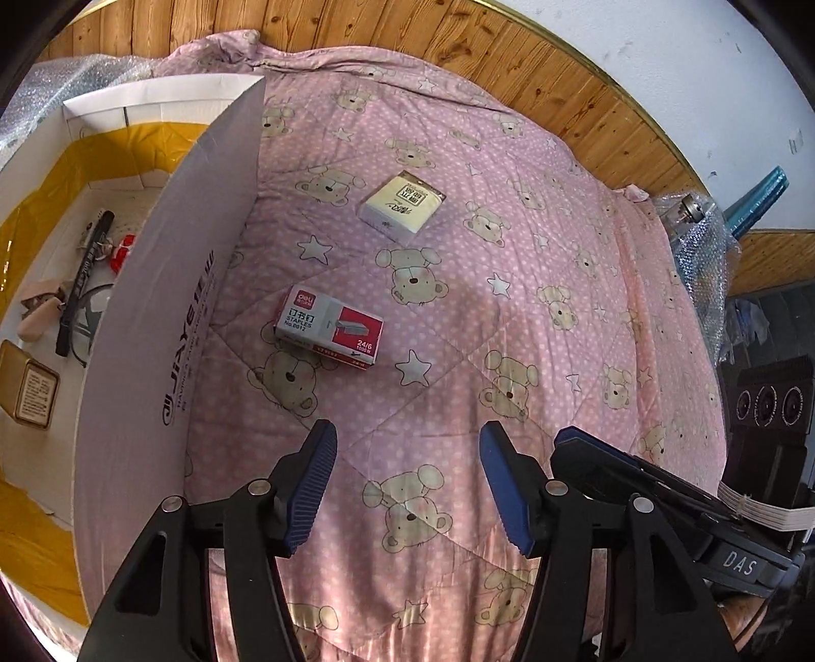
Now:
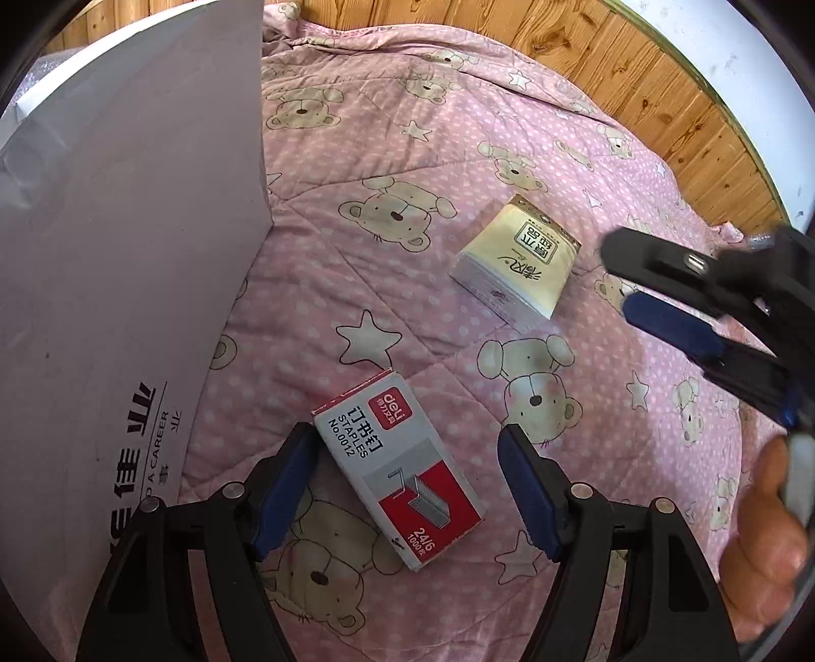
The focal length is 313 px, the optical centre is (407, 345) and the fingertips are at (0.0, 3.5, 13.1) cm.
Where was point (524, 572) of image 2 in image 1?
[418, 379]
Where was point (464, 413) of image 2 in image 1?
[368, 284]
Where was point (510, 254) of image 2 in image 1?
[392, 202]
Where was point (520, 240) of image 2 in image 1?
[400, 194]
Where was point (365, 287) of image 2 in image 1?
[312, 225]
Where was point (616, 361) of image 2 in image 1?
[477, 265]
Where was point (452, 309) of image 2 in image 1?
[360, 234]
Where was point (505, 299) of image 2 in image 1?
[390, 226]
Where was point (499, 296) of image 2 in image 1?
[387, 225]
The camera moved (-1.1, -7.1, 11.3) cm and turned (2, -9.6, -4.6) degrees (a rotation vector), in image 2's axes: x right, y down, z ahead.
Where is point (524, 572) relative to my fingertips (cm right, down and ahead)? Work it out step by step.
Match in image 1: (418, 379)
Lens distortion: too large to triangulate
Estimated depth ≈ 11.2 cm
Right of the camera ≈ 5.6 cm
Down from the camera ≈ 10.8 cm
Offset = (right, down, depth) − fingertips = (5.6, 10.8, 11.2) − (0.0, 3.5, 13.1) = (5.6, 7.3, -1.9) cm
Between the fingers? no
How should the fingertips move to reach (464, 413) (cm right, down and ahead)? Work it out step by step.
Match in image 1: (368, 284)
Lens distortion: small
With the camera's turn undone = (368, 284) rotated by (-2, 9.6, 4.6) degrees = (425, 295)
Parallax in y = 295 − 413 = -118 px
Pixels from centre = 295 − 345 = -50 px
Depth = (focal length × move down − pixels from centre × move ahead) ÷ parallax = (313 × (-7.1) − (-50) × 11.3) ÷ (-118) = (-2222.3 − (-565)) ÷ (-118) = -1657.3 ÷ (-118) = 14.0 cm
Right of the camera = (x − centre x) × depth ÷ focal length = (464 − 407) × 14.0 ÷ 313 = 2.5 cm
Down from the camera = (y − centre y) × depth ÷ focal length = (413 − 345) × 14.0 ÷ 313 = 3.0 cm
Offset = (right, down, depth) − fingertips = (2.5, 3.0, 14.0) − (0.0, 3.5, 13.1) = (2.5, -0.5, 0.9) cm
Between the fingers? maybe
